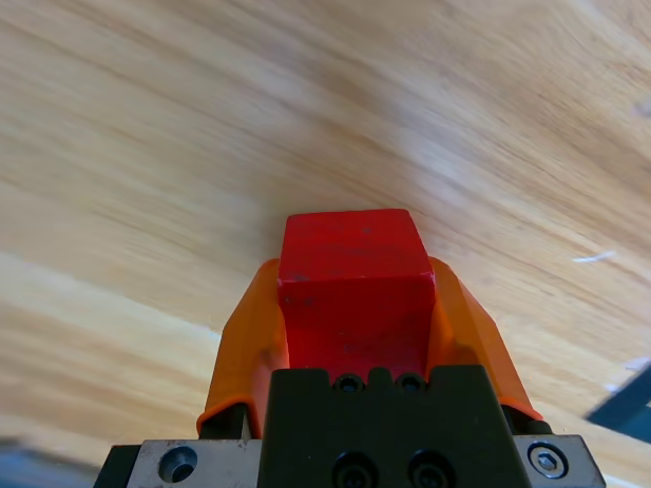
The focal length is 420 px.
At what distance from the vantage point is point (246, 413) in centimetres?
8.7

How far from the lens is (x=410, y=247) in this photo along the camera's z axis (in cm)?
11.7

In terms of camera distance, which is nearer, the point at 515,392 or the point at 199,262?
the point at 515,392

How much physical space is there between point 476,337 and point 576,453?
0.031 metres

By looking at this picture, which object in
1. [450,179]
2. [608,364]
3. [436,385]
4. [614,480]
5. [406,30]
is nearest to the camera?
[436,385]

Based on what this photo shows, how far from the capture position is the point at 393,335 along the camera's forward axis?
0.115 meters

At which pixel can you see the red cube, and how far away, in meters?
(356, 289), 0.107 meters

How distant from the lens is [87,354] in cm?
17.7

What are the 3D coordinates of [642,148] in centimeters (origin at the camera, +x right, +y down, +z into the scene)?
(10.3, -3.1, 13.4)

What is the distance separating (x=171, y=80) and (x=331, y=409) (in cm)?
10.7

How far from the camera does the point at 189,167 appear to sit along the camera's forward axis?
139mm

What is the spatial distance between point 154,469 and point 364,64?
0.377ft

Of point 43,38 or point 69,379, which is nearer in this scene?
point 43,38

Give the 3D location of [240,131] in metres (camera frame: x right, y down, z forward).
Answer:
(-0.027, -0.036, 0.133)

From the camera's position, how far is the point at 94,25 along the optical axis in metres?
0.119

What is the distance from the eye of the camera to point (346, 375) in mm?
82

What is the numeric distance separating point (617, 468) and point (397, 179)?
200mm

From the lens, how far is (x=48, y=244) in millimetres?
152
